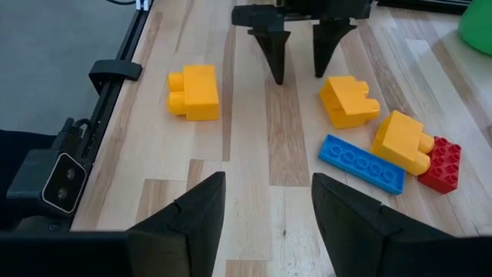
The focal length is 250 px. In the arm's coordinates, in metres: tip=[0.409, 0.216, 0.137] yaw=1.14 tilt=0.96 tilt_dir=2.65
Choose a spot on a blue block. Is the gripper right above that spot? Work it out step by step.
Blue block: pixel (340, 154)
Going straight down, the gripper lands at: (241, 248)
Error right in the picture: about 0.112 m
Error up in the picture: about 0.102 m
Picture right, in the arm's axes = (cos(yaw), sin(yaw)) = (cos(1.14), sin(1.14)) = (0.418, 0.909)
Picture up, in the arm's axes = (-sin(yaw), cos(yaw)) = (-0.909, 0.418)
Move = error right * picture right + error up * picture up = 0.112 * (0.418, 0.909) + 0.102 * (-0.909, 0.418) = (-0.046, 0.144) m
Goal = tip + move = (0.409, 0.216) + (-0.046, 0.144) = (0.363, 0.360) m
Length of the move = sqrt((-0.046)^2 + 0.144^2) = 0.151 m
Lined up (within 0.02 m)? 0.151 >= 0.02, so no
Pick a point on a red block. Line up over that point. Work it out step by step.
Red block: pixel (440, 178)
Going straight down, the gripper lands at: (241, 248)
Error right in the picture: about 0.222 m
Error up in the picture: about 0.075 m
Picture right, in the arm's axes = (cos(yaw), sin(yaw)) = (cos(1.14), sin(1.14)) = (0.418, 0.909)
Picture up, in the arm's axes = (-sin(yaw), cos(yaw)) = (-0.909, 0.418)
Move = error right * picture right + error up * picture up = 0.222 * (0.418, 0.909) + 0.075 * (-0.909, 0.418) = (0.025, 0.233) m
Goal = tip + move = (0.409, 0.216) + (0.025, 0.233) = (0.434, 0.449) m
Length of the move = sqrt(0.025^2 + 0.233^2) = 0.234 m
Already lined up (within 0.02 m)? 0.234 >= 0.02, so no
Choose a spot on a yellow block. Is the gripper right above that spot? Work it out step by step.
Yellow block: pixel (194, 95)
Going straight down, the gripper lands at: (241, 248)
Error right in the picture: about -0.060 m
Error up in the picture: about 0.155 m
Picture right, in the arm's axes = (cos(yaw), sin(yaw)) = (cos(1.14), sin(1.14)) = (0.418, 0.909)
Picture up, in the arm's axes = (-sin(yaw), cos(yaw)) = (-0.909, 0.418)
Move = error right * picture right + error up * picture up = -0.060 * (0.418, 0.909) + 0.155 * (-0.909, 0.418) = (-0.166, 0.010) m
Goal = tip + move = (0.409, 0.216) + (-0.166, 0.010) = (0.243, 0.226) m
Length of the move = sqrt((-0.166)^2 + 0.010^2) = 0.166 m
Lined up (within 0.02 m)? 0.166 >= 0.02, so no
